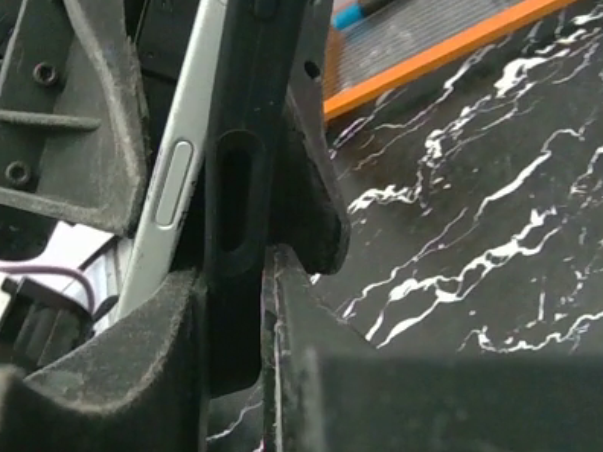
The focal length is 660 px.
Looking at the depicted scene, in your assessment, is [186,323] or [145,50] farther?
[145,50]

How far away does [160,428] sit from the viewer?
74 millimetres

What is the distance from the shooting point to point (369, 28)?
662 millimetres

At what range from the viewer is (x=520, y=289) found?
0.379 metres

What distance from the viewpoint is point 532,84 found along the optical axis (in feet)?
1.567

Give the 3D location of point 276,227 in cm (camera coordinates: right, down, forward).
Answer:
(-0.7, 0.0, 17.0)

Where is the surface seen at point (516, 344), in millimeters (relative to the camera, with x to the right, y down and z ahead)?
(114, 63, 360)

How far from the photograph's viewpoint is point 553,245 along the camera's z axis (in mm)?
382

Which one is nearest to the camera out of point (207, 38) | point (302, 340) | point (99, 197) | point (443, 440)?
point (443, 440)

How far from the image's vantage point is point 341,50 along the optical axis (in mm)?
665

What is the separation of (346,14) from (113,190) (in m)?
0.582

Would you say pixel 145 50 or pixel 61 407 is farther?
pixel 145 50

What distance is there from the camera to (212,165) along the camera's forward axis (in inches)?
4.34

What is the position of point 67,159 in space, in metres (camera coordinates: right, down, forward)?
(-0.063, -0.018, 0.173)

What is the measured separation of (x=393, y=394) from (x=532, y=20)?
0.548m

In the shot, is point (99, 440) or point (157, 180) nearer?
point (99, 440)

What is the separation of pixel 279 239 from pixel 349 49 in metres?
0.525

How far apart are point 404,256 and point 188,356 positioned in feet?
1.210

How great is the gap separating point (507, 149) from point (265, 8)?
38.2 centimetres

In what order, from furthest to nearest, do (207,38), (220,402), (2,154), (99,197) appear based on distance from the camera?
(220,402) → (2,154) → (99,197) → (207,38)

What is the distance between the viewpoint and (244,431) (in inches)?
17.77

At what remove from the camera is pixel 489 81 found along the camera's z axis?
0.512 m

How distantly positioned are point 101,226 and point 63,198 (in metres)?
0.031
